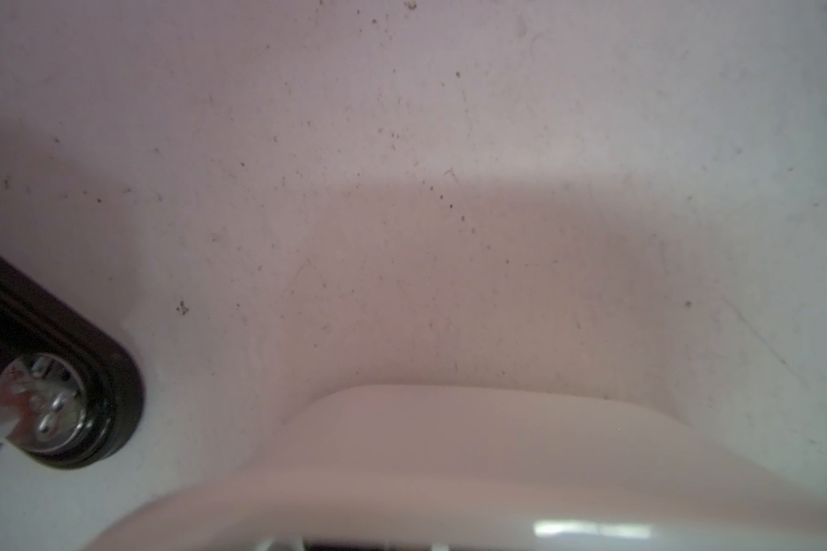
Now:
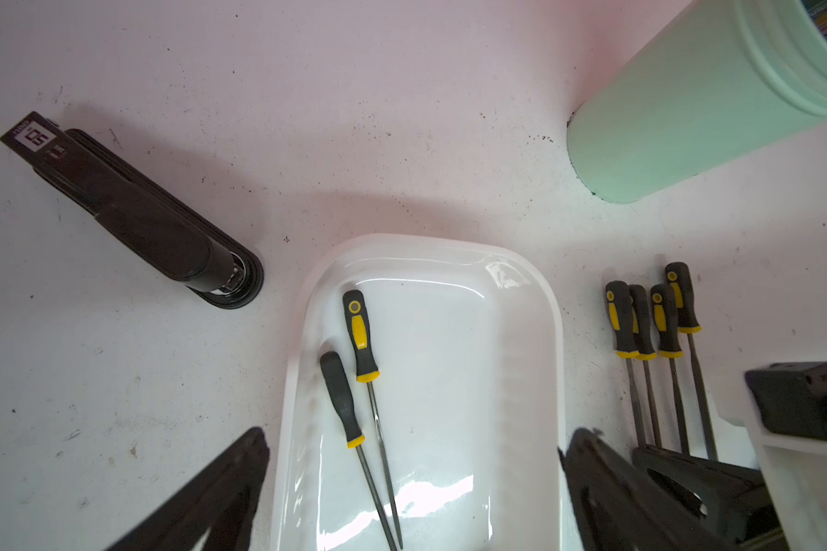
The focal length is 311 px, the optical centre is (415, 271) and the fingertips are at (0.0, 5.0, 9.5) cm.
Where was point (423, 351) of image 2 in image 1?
out of view
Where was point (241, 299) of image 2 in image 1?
[86, 454]
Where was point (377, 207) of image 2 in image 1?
[384, 216]
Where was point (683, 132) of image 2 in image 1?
out of view
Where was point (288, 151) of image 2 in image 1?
[169, 91]
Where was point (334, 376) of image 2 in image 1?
out of view
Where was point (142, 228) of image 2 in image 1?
out of view
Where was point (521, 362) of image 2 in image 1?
out of view
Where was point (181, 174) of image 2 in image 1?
out of view
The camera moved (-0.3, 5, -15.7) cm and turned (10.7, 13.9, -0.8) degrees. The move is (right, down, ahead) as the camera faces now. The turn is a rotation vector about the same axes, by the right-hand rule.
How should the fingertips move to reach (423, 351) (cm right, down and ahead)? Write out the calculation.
Same point in image 1: out of view, so can't triangulate
Depth: about 24.3 cm
Right of the camera: about 0.6 cm
Down from the camera: about 5.9 cm
From the fingertips = (right, down, depth) - fingertips = (0.6, 5.9, 24.3) - (0.0, 5.0, 9.5) = (0.6, 0.9, 14.8) cm
Between the fingers? no
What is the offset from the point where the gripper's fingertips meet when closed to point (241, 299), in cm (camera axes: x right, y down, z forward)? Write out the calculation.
Same point in image 1: (86, 454)
Lens distortion: small
With the camera's turn undone = (86, 454) rotated by (-10.7, -13.9, 0.8) degrees = (-247, 650)
Parallax in x = -247 - 241 = -488 px
Pixels from centre = -247 - 415 = -662 px
Depth = (focal length * move right - pixels from centre * move ahead) / parallax = (311 * (-0.3) - (-662) * (-15.7)) / (-488) = (-93.3 - 10393.4) / (-488) = -10486.7 / (-488) = 21.5 cm
Right of the camera: about -12.1 cm
Down from the camera: about 1.8 cm
From the fingertips = (right, down, depth) - fingertips = (-12.1, 1.8, 21.5) - (0.0, 5.0, 9.5) = (-12.1, -3.2, 12.0) cm
Between the fingers? no
